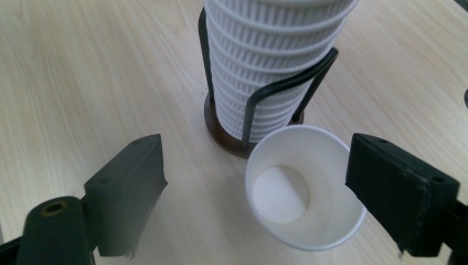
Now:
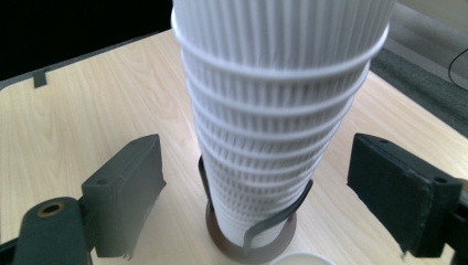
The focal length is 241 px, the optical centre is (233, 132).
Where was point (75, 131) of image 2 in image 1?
[49, 12]
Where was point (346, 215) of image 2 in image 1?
[351, 115]
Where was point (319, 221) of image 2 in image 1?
[322, 119]
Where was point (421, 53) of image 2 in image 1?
out of view
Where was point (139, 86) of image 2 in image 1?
out of view
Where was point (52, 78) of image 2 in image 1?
out of view
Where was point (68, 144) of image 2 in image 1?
[43, 25]
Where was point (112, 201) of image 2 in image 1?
on the gripper
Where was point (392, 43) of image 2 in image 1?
out of view
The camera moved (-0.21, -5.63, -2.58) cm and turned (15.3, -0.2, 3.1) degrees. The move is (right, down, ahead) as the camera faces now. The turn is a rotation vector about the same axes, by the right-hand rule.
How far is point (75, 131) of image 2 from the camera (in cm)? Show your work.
In image 1: (49, 12)
Lens distortion: small
With the camera's turn undone = (49, 12) rotated by (-15.3, 0.2, -3.1) degrees = (61, 93)
Disparity in y = 93 - 131 = -38 px
Pixels from centre = 93 - 132 = -39 px
Depth = (focal length · move down - pixels from centre · move ahead) / disparity = (241 · (-5.63) - (-39) · (-2.58)) / (-38) = (-1356.83 - 100.62) / (-38) = -1457.45 / (-38) = 38.4 cm
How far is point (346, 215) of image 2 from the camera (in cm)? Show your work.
In image 1: (351, 115)
Lens distortion: small
With the camera's turn undone = (351, 115) rotated by (-15.3, 0.2, -3.1) degrees = (354, 173)
Disparity in y = 173 - 215 = -42 px
Pixels from centre = 173 - 132 = 41 px
Depth = (focal length · move down - pixels from centre · move ahead) / disparity = (241 · (-5.63) - 41 · (-2.58)) / (-42) = (-1356.83 - (-105.78)) / (-42) = -1251.05 / (-42) = 29.8 cm
